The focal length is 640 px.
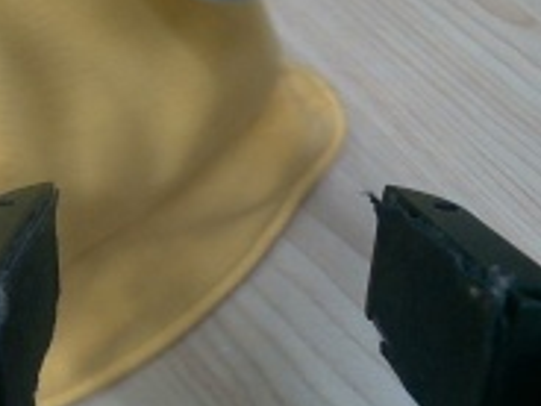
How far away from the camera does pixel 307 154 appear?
215 millimetres

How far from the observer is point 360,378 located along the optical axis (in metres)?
0.197

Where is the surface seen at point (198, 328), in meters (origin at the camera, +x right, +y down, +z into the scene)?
(-0.022, 0.037, 0.191)

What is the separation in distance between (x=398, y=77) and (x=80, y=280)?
0.131m

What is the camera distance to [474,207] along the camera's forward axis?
224 millimetres

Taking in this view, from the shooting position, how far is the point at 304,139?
0.215m

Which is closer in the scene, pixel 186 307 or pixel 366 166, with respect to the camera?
pixel 186 307

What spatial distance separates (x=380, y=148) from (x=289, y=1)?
6.4 cm

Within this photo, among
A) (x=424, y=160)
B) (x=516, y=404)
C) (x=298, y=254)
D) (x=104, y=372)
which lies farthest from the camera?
(x=424, y=160)

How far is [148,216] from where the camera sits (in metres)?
0.182

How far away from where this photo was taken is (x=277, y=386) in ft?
0.626

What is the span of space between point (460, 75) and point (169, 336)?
0.138 m

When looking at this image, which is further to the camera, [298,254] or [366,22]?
[366,22]

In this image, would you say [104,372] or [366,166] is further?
[366,166]

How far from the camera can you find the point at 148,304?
0.185m

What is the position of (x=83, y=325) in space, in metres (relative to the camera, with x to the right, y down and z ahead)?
(-0.053, 0.035, 0.177)

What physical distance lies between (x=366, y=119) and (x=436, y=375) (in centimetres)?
15.0

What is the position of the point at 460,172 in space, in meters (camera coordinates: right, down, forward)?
(0.061, -0.010, 0.227)

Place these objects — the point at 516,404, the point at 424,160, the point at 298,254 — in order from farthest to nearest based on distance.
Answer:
the point at 424,160
the point at 298,254
the point at 516,404

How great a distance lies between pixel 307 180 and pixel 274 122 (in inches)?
0.87

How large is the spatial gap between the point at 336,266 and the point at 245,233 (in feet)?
0.101

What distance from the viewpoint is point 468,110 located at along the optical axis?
23.6 centimetres

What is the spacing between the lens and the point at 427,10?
247 mm
